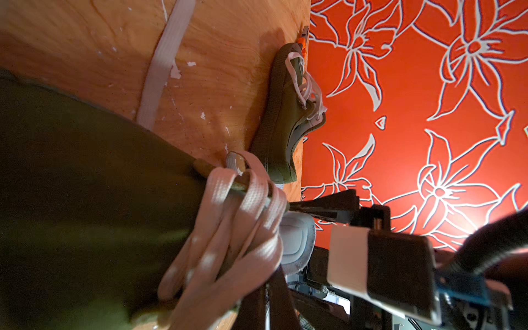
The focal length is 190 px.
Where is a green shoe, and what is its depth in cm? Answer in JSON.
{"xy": [294, 115], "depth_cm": 28.4}
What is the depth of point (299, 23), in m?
0.476
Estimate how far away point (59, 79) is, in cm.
8.9
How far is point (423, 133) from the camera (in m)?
0.598
